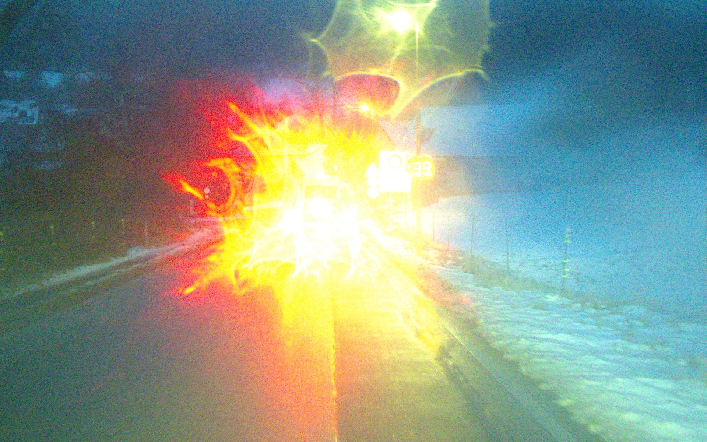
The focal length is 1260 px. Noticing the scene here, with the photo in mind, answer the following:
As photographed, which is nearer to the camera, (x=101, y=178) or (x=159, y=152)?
(x=101, y=178)

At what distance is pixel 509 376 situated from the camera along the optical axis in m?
10.2

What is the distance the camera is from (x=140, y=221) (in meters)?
48.1

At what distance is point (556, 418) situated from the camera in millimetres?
8118

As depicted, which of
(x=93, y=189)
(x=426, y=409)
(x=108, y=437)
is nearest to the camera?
(x=108, y=437)

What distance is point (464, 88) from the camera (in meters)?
50.2

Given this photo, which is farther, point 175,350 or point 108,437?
point 175,350

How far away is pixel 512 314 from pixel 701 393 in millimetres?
6027

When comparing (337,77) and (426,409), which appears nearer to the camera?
(426,409)

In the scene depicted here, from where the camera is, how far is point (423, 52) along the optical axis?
164 ft

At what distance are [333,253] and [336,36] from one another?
21593 millimetres

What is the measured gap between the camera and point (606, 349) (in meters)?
11.8

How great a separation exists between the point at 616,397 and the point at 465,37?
41.9 metres

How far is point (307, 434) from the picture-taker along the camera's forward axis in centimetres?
756

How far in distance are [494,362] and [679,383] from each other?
193 centimetres

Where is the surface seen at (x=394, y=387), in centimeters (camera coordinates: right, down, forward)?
(33, 128, 954)

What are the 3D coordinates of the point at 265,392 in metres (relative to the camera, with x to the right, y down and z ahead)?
(-0.61, 1.24, 8.91)

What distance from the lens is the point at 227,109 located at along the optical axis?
2775 inches

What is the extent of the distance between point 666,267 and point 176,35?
47.3m

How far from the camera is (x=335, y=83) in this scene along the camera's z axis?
164 feet

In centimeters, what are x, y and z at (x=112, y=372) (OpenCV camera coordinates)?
(-195, 126, 1029)

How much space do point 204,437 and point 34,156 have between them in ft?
100

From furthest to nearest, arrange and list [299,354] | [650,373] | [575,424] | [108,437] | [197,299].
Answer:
[197,299], [299,354], [650,373], [575,424], [108,437]
